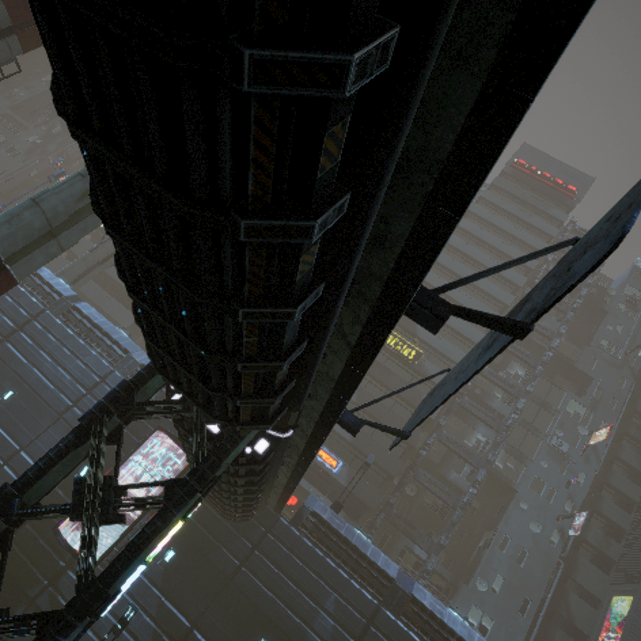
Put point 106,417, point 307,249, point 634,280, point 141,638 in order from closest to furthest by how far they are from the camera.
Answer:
point 307,249, point 106,417, point 141,638, point 634,280

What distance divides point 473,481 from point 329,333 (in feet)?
107

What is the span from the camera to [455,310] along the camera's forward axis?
6090 mm

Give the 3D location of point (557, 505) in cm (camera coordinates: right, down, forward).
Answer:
(1912, 1533, 3683)

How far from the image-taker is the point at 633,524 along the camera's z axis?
38.4 metres

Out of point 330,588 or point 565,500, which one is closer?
point 330,588

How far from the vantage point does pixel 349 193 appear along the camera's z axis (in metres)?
4.06

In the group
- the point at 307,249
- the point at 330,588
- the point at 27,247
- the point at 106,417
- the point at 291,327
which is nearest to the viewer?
the point at 307,249

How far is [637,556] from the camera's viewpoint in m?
35.4

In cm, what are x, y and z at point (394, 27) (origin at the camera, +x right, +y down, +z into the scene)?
(45, -184, 295)

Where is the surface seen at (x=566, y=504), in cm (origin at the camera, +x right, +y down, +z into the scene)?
(2002, 1532, 3715)

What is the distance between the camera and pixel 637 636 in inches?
1228

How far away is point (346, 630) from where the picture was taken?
1874cm

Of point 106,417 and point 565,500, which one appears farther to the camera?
point 565,500

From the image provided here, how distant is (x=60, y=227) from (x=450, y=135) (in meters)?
13.9

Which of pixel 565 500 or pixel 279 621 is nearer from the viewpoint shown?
pixel 279 621

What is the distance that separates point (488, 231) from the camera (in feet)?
161

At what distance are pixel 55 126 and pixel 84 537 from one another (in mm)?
61643

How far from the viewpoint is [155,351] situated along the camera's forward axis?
7.91 meters

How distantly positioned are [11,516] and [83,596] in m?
2.13

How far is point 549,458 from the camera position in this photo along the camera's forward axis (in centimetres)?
3904

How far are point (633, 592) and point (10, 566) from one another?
41051 mm

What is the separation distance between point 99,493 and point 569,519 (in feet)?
129
